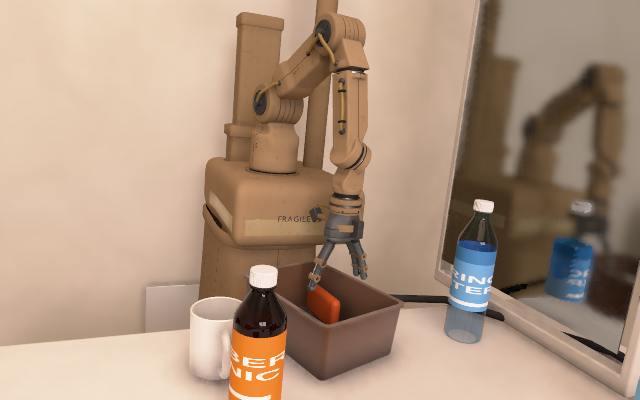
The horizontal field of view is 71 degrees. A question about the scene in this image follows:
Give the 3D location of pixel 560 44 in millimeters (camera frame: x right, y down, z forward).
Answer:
(412, -266, 774)

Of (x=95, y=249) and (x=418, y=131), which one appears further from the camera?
(x=418, y=131)

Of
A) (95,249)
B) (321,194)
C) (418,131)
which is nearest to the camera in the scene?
(321,194)

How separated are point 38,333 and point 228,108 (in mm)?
841

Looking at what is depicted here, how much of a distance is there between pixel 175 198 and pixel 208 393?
0.844 metres

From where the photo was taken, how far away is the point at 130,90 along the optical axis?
1.238 meters

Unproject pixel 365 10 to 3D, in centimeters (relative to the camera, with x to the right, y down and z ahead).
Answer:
(14.4, -60.2, 143.6)

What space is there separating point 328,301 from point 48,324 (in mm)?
954

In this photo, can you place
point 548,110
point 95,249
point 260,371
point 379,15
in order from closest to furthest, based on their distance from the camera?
point 260,371, point 548,110, point 95,249, point 379,15

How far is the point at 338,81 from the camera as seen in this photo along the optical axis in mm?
763

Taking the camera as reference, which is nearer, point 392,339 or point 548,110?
point 392,339

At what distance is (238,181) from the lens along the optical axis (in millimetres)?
899

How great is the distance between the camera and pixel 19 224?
1209 millimetres

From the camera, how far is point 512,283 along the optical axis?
865mm

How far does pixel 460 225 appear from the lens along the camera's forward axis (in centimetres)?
100.6

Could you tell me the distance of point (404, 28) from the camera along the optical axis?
149.8cm

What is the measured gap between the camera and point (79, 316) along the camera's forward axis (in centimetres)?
131.6

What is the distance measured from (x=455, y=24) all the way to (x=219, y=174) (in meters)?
1.030

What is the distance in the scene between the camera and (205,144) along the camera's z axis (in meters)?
1.343

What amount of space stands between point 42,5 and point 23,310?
0.814 metres

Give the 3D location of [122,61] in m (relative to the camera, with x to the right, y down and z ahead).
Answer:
(-0.531, -0.373, 1.216)

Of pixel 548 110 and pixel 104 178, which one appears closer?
pixel 548 110

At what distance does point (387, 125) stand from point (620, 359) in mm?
983
